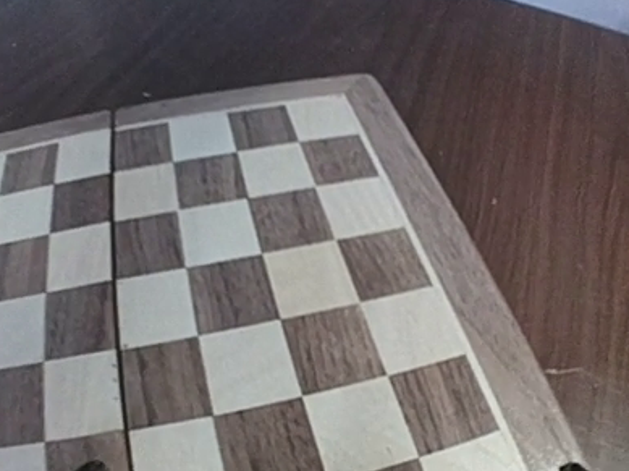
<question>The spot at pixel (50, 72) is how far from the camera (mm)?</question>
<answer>roughly 338 mm</answer>
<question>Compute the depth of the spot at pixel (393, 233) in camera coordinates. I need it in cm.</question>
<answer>roughly 22.0 cm</answer>
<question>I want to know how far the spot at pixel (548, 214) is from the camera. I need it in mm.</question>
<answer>roughly 262 mm</answer>
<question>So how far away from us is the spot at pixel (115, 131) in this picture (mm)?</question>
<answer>roughly 256 mm</answer>
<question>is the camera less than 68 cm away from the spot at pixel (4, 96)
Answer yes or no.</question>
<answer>yes</answer>
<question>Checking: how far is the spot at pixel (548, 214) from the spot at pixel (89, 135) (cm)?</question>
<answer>roughly 23.7 cm</answer>
